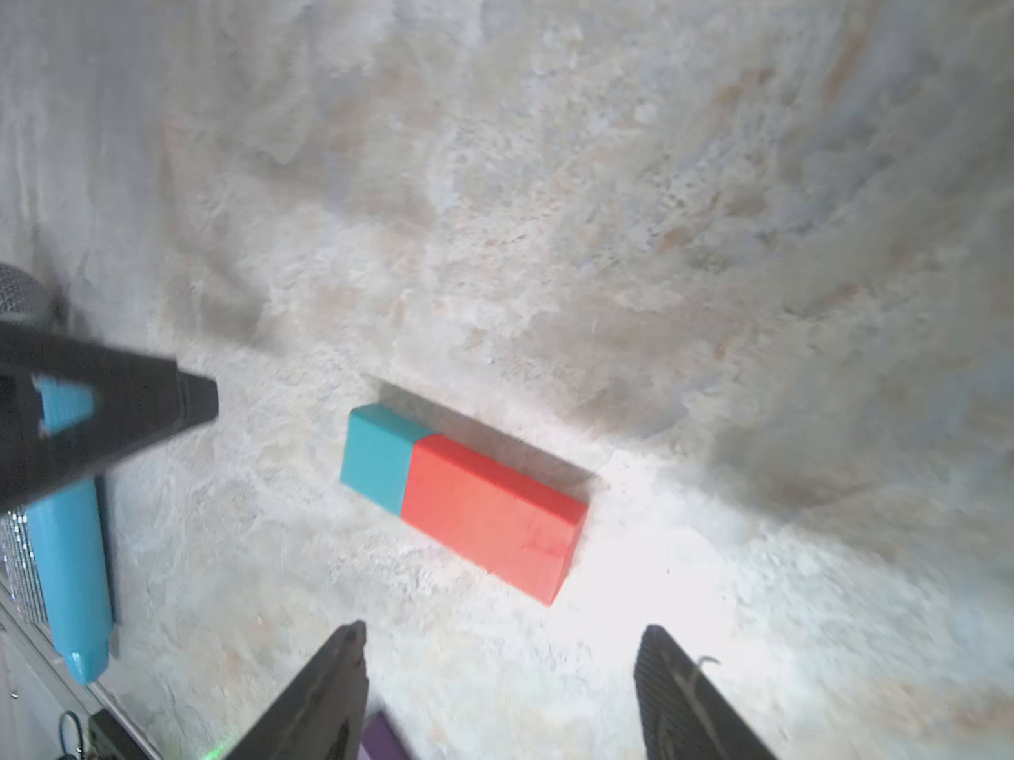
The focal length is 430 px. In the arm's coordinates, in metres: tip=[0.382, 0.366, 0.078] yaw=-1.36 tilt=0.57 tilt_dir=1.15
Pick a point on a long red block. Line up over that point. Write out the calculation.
Long red block: at (487, 511)
Spot straight below the gripper: (565, 552)
Error right in the picture: about -0.027 m
Error up in the picture: about 0.008 m
Picture right, in the arm's axes = (cos(yaw), sin(yaw)) = (cos(-1.36), sin(-1.36)) = (0.209, -0.978)
Picture up, in the arm's axes = (-sin(yaw), cos(yaw)) = (0.978, 0.209)
Move = error right * picture right + error up * picture up = -0.027 * (0.209, -0.978) + 0.008 * (0.978, 0.209) = (0.002, 0.028) m
New position = tip + move = (0.382, 0.366) + (0.002, 0.028) = (0.384, 0.394) m
Length of the move = sqrt(0.002^2 + 0.028^2) = 0.028 m
Lined up to begin with (within 0.02 m)? 0.028 >= 0.02, so no
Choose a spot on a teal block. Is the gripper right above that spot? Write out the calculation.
Teal block: at (384, 435)
Spot straight below the gripper: (565, 552)
Error right in the picture: about -0.069 m
Error up in the picture: about 0.026 m
Picture right, in the arm's axes = (cos(yaw), sin(yaw)) = (cos(-1.36), sin(-1.36)) = (0.209, -0.978)
Picture up, in the arm's axes = (-sin(yaw), cos(yaw)) = (0.978, 0.209)
Move = error right * picture right + error up * picture up = -0.069 * (0.209, -0.978) + 0.026 * (0.978, 0.209) = (0.011, 0.073) m
New position = tip + move = (0.382, 0.366) + (0.011, 0.073) = (0.393, 0.439) m
Length of the move = sqrt(0.011^2 + 0.073^2) = 0.074 m
Lined up (within 0.02 m)? 0.074 >= 0.02, so no
